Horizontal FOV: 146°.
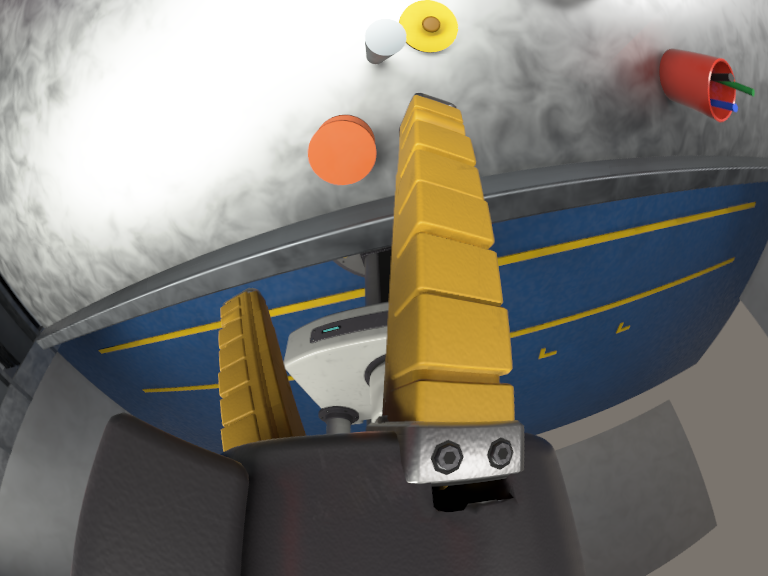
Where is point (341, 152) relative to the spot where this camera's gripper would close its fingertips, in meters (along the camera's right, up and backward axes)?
(-0.037, 0.123, -0.133)

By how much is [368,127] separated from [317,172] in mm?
75

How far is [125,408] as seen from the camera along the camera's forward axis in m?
2.78

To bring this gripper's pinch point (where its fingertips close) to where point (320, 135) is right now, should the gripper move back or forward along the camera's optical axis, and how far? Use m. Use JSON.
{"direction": "forward", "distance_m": 0.120}

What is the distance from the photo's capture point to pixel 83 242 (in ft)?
1.13

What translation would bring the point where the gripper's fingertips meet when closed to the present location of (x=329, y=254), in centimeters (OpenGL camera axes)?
(-5.8, 2.8, -20.1)

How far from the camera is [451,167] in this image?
65 millimetres

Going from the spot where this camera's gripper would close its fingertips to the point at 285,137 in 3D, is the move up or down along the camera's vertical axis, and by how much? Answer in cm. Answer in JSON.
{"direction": "up", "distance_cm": 15.9}

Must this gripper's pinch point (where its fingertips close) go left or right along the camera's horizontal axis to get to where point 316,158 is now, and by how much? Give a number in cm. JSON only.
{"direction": "left", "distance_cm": 6.2}

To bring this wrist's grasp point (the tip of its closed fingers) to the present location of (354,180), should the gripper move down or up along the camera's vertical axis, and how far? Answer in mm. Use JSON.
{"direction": "up", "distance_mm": 100}

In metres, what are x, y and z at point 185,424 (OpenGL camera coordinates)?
(-2.462, -1.693, -2.903)

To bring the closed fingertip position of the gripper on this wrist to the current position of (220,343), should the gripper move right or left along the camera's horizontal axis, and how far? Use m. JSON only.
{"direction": "left", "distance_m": 0.065}

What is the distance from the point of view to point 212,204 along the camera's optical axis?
34.1cm

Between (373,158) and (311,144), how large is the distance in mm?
63

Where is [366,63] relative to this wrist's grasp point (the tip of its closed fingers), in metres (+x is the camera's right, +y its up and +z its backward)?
(-0.013, 0.221, -0.109)

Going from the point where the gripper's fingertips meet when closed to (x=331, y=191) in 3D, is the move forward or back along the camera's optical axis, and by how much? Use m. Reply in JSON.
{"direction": "forward", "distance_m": 0.206}

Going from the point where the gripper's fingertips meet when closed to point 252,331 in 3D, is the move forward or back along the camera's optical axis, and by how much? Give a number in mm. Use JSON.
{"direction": "back", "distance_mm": 25}

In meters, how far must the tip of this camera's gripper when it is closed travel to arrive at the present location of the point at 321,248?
0.21

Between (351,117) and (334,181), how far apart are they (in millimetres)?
74

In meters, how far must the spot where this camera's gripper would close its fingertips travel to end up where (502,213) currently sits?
0.23
